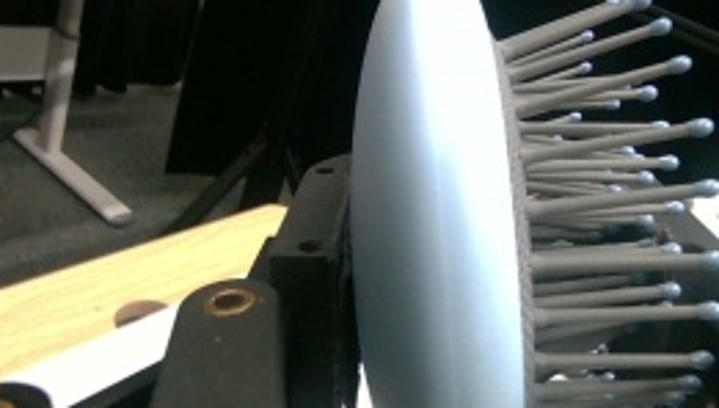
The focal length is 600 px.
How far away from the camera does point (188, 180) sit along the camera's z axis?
6.378 feet

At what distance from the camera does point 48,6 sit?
1.702 metres

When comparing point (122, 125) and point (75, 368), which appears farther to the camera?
point (122, 125)

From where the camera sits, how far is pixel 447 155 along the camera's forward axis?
6.6 centimetres

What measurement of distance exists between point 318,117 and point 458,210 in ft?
5.255

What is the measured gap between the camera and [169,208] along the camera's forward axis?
1.786m

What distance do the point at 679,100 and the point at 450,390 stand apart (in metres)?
1.264

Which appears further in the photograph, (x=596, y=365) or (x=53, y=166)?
(x=53, y=166)

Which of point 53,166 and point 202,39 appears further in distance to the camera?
point 53,166

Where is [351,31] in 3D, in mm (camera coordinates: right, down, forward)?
(-19, -445, 1533)

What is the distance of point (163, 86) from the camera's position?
2495 millimetres

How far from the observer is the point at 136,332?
0.469 meters

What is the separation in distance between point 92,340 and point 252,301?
44.6cm

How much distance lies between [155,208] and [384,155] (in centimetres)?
178.8

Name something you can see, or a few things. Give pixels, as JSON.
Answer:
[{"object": "grey bristles", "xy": [610, 235]}]

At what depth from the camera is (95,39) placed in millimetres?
2128

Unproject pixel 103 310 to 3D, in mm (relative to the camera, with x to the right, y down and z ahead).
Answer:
(-201, 83, 501)

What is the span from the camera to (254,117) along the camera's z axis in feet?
5.404
